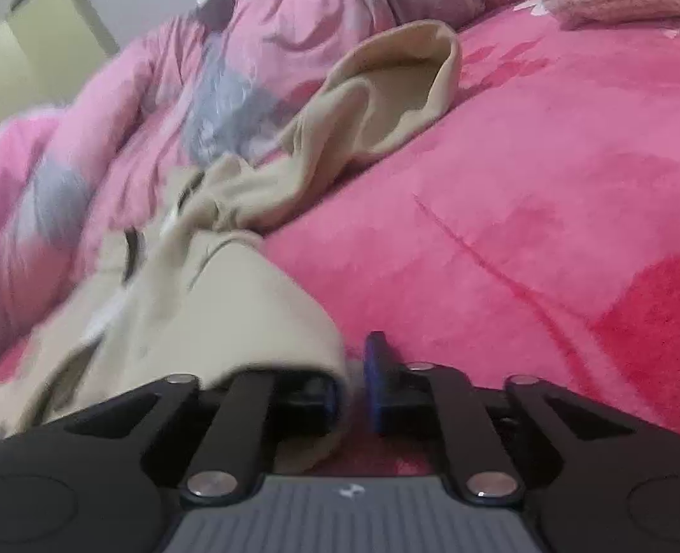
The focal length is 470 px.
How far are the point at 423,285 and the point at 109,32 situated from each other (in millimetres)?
2773

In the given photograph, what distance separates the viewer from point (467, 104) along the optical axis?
0.338 meters

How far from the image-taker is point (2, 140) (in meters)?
0.756

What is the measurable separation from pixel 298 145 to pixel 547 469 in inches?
13.18

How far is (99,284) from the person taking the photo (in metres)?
0.567

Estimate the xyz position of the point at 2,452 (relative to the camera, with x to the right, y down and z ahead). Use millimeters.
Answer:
(-52, 28, 57)

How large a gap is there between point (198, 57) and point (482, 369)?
889 mm

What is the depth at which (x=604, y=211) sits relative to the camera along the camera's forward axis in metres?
0.144

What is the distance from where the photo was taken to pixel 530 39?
1.298ft

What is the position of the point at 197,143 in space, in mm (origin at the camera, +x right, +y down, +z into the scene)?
(-202, -184, 630)

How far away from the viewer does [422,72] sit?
0.357 meters

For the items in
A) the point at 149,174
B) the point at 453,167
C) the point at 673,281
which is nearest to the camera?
the point at 673,281

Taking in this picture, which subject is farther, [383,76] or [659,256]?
[383,76]

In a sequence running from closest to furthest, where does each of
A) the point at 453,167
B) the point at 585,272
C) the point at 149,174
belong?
1. the point at 585,272
2. the point at 453,167
3. the point at 149,174

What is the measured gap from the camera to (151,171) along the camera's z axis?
2.161 ft

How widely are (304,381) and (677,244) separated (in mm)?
111

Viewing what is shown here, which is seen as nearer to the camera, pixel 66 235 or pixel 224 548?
pixel 224 548

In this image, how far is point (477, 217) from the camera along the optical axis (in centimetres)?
19.3

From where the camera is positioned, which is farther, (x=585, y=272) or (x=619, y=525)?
(x=585, y=272)

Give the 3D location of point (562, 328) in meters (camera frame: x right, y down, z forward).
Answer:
(0.061, 0.015, 0.120)

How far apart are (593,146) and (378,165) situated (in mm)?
179

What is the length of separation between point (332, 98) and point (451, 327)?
261mm

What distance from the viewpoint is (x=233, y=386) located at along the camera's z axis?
0.299ft
